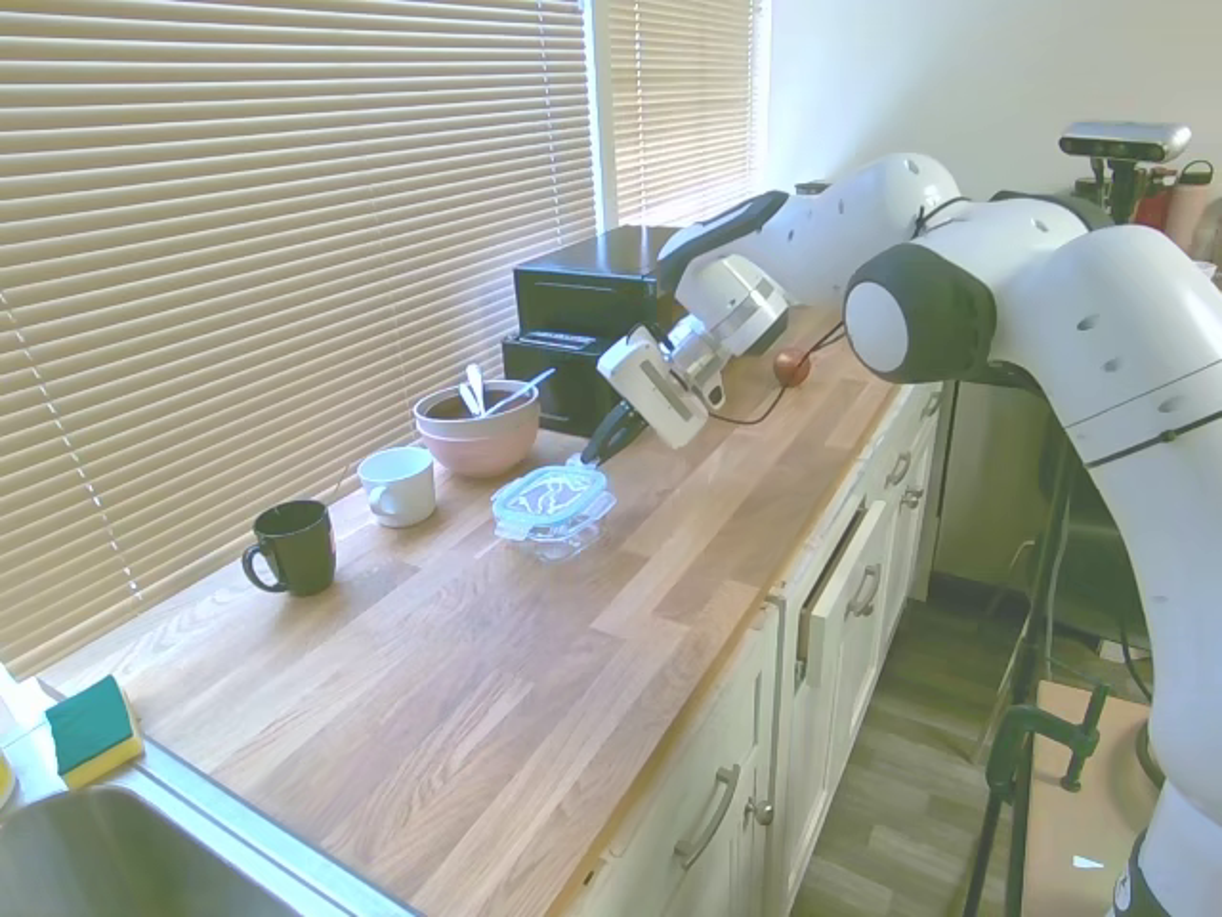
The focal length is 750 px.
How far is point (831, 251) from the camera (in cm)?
68.0
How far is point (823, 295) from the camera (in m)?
0.735
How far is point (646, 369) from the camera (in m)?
0.981
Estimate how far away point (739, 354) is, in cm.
92.8
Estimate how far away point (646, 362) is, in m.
0.975
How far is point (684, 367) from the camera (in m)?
0.985
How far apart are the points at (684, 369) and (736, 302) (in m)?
0.127
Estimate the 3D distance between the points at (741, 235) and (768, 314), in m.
0.145
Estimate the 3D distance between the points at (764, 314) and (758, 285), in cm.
3.6
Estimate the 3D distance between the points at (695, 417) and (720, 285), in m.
0.230
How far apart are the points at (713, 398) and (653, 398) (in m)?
0.092
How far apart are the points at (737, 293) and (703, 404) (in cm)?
20.0
